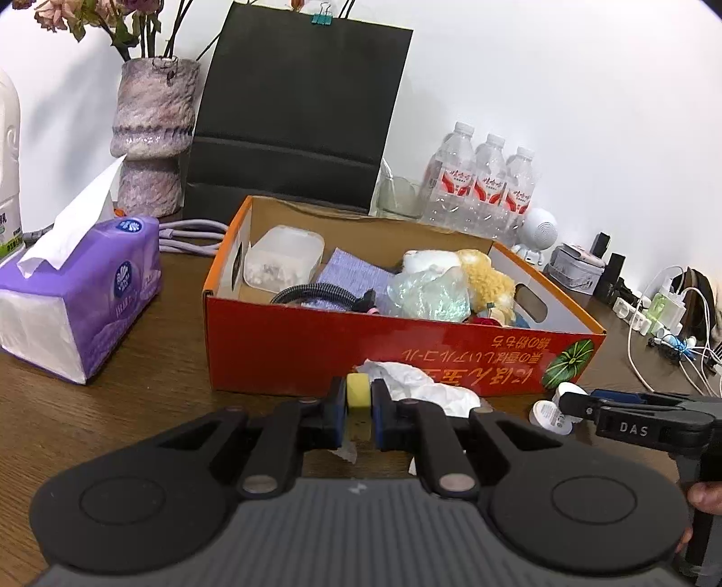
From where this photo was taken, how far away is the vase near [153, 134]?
About 35.0 cm from the camera.
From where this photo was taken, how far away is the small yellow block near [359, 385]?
About 12.7 cm from the camera.
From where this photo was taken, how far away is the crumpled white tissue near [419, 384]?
About 19.6 cm from the camera.
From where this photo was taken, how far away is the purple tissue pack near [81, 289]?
About 14.6 cm from the camera.
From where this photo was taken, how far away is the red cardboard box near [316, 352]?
About 19.0 cm from the camera.
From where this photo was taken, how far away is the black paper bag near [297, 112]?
About 37.4 cm from the camera.
